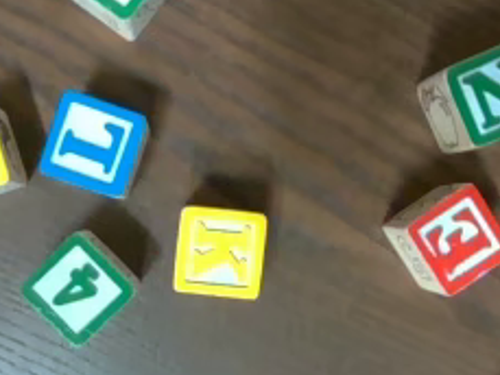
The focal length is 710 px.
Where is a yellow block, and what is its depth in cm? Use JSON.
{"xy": [221, 249], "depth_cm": 24.6}
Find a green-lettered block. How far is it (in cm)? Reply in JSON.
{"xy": [79, 288], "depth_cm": 24.6}
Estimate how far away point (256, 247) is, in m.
0.247
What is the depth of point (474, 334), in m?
0.282
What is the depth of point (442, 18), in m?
0.273
